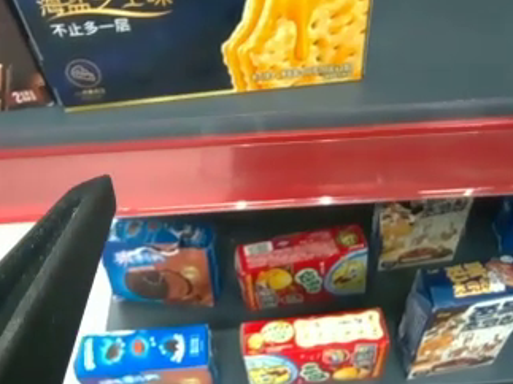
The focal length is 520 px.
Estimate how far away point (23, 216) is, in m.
0.278
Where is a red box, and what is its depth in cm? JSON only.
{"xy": [304, 267], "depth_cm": 60.1}
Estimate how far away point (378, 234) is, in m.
0.612
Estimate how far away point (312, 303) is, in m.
0.648
